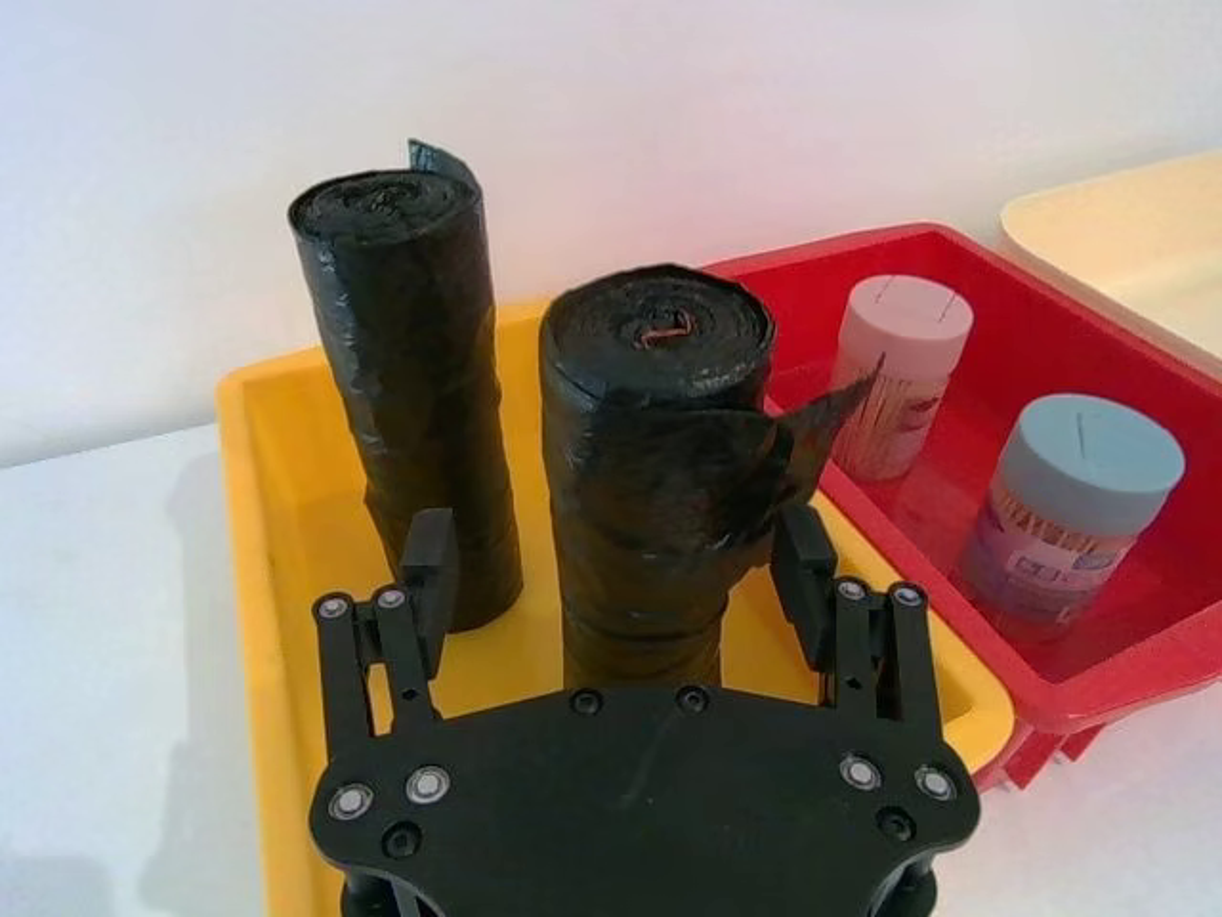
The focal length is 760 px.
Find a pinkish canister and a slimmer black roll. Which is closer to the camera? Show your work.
Pinkish canister: pixel (904, 373), depth ~ 30.6 cm
Slimmer black roll: pixel (405, 383), depth ~ 20.2 cm
Compare the depths: 20.2 < 30.6
Answer: slimmer black roll
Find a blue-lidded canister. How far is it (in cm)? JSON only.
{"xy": [1074, 491], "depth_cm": 23.5}
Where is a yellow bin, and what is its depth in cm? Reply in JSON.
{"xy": [268, 535], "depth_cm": 23.7}
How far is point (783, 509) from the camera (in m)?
0.172
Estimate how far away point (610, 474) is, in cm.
14.6
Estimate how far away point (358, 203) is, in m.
0.191
